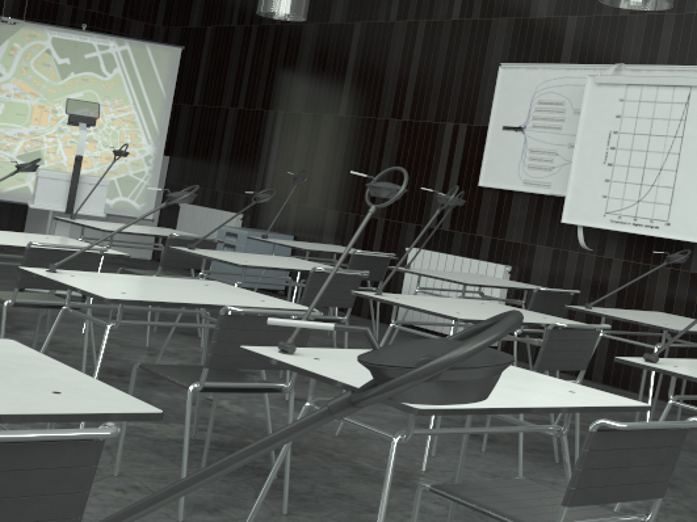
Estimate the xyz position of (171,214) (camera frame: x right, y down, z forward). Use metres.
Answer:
(-1.94, -0.51, 12.64)

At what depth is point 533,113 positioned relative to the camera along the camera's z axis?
8.94 meters

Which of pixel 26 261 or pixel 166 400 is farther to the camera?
pixel 166 400

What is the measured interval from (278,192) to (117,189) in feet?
5.47

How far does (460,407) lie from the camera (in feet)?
9.01

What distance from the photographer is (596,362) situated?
27.6 ft

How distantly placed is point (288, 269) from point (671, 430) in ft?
11.3

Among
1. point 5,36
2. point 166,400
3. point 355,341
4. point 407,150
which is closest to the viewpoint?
point 166,400

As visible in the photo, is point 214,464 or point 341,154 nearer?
point 214,464

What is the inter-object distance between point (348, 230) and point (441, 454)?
17.4 feet

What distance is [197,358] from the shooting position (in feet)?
22.4

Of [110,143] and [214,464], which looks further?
[110,143]

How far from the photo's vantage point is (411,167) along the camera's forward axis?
993cm

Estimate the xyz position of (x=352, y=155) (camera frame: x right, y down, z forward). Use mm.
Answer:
(34, -957, 10511)

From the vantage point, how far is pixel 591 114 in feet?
27.3

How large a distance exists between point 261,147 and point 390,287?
238cm

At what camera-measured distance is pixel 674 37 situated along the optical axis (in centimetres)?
814

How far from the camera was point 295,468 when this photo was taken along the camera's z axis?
15.2ft

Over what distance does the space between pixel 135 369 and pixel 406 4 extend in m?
6.77

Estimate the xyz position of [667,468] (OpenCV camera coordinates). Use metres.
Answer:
(0.76, 0.50, 2.90)

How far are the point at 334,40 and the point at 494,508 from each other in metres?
8.44

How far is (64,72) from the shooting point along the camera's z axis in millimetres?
11312

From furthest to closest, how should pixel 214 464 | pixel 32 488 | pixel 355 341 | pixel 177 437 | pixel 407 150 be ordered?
pixel 407 150
pixel 355 341
pixel 177 437
pixel 32 488
pixel 214 464
